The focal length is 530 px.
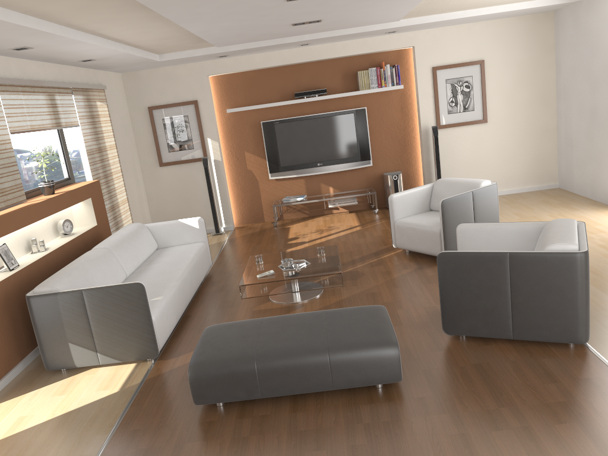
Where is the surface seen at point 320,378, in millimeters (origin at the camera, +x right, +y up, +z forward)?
(97, -895, 3129)

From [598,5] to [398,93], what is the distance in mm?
2717

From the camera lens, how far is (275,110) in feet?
26.1

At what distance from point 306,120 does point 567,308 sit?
209 inches

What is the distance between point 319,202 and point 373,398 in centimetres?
533

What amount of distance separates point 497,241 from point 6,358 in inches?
153

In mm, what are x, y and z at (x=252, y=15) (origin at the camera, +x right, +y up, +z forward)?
(-432, 1768, 4374)

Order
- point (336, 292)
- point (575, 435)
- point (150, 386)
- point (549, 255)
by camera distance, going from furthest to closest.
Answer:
point (336, 292) > point (150, 386) > point (549, 255) > point (575, 435)

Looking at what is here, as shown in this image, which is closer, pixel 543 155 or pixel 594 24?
pixel 594 24

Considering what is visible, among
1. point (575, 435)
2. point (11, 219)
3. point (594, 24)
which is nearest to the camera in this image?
point (575, 435)

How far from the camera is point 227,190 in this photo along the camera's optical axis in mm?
8050

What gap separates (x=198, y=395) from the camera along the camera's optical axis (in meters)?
3.17

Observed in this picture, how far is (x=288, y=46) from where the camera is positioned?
23.3 feet

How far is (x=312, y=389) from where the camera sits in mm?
3159

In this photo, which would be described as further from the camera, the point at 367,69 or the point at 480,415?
the point at 367,69

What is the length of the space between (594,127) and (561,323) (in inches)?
172

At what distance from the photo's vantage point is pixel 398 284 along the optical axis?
490 centimetres

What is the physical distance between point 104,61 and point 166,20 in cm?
187

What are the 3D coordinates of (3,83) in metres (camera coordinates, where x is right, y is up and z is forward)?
(-2.61, 1.26, 4.57)

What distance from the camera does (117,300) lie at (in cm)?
385

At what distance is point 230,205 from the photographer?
813 cm

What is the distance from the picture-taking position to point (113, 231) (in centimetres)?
658
